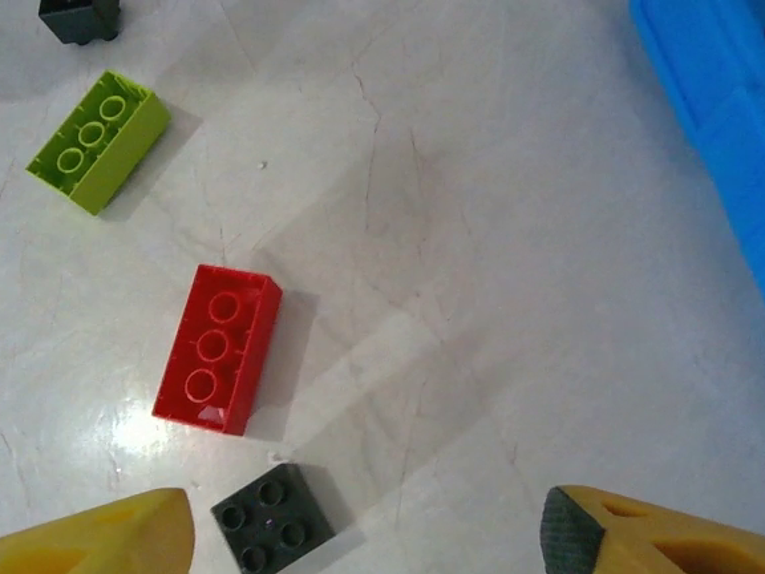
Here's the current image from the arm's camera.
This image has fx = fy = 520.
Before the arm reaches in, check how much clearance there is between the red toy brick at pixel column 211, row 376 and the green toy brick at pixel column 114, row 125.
0.074 m
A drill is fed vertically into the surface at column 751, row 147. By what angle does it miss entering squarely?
89°
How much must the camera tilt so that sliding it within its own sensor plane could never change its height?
21°
